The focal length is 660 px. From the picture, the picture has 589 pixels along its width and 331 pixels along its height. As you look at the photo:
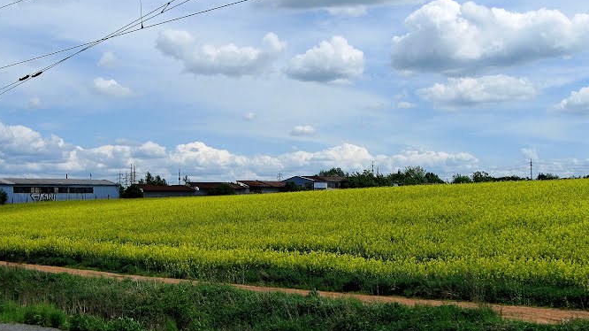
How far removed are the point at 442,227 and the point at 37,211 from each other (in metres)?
50.4

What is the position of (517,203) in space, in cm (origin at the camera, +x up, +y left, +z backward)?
(-194, -1153, -3376)

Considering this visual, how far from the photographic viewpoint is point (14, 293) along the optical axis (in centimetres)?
2372

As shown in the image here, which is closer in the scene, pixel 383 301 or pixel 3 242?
pixel 383 301

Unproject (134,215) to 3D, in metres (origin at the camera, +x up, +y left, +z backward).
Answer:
(-3.74, 11.94, -49.50)

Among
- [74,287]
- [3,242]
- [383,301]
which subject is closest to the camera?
[383,301]

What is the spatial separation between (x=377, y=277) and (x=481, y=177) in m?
54.3

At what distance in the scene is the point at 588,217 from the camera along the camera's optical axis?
27.4m

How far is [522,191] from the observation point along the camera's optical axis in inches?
1502

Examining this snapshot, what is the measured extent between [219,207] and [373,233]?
20.8 meters

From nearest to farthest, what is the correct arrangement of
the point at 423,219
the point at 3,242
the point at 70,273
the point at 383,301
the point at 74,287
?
the point at 383,301 < the point at 74,287 < the point at 70,273 < the point at 423,219 < the point at 3,242

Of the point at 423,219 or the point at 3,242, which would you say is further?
the point at 3,242

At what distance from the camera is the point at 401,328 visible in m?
13.6

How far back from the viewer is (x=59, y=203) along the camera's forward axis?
75035 mm

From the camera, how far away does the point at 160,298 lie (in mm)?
17680

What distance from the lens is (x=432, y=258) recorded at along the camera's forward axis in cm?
2371

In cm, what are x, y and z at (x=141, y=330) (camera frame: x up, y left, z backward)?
(-358, 333, -1441)

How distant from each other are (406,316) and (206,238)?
64.6 ft

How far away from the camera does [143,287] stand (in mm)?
20534

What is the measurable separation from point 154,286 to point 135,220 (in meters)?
26.1

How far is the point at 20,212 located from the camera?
66681 millimetres

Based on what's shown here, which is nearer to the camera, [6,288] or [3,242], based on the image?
[6,288]

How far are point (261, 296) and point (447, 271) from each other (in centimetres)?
622
